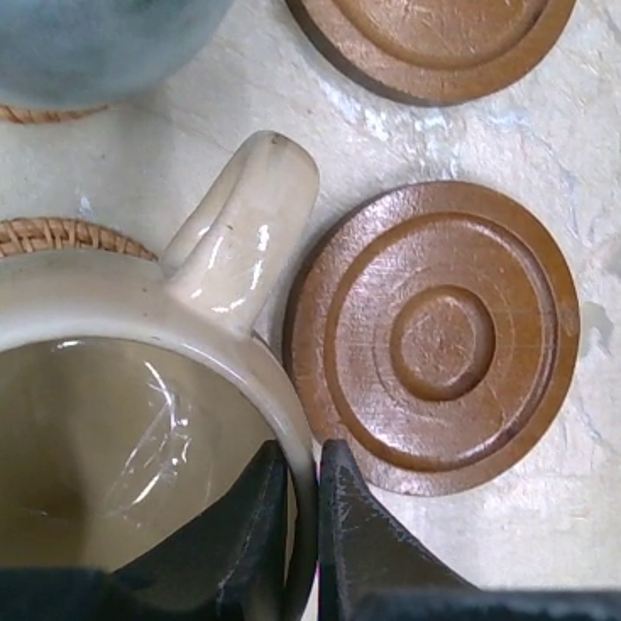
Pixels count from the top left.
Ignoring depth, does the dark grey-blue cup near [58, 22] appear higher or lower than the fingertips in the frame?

higher

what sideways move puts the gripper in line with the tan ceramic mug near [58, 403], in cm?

7.3 cm left

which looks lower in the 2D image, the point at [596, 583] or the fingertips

the point at [596, 583]

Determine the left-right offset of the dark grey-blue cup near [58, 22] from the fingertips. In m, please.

0.040 m left

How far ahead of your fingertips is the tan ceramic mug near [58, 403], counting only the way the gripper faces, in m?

approx. 0.033 m

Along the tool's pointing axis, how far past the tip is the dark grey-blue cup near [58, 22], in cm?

approx. 3.3 cm

